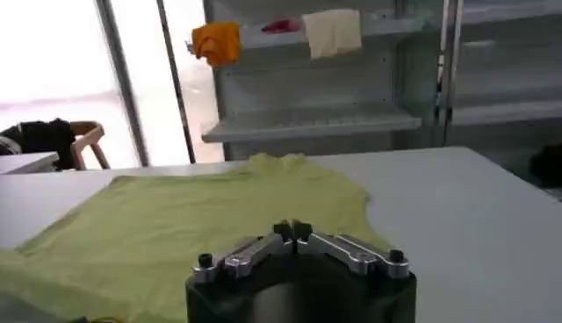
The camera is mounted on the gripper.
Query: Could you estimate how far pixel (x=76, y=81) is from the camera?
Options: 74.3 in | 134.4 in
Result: 74.3 in
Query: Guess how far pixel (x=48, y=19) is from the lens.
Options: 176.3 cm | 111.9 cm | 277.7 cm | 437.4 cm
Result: 176.3 cm
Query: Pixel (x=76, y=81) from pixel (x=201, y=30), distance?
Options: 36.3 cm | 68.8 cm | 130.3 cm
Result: 130.3 cm
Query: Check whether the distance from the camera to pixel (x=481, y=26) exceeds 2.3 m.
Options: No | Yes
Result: No
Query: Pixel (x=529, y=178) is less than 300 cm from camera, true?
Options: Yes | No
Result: Yes
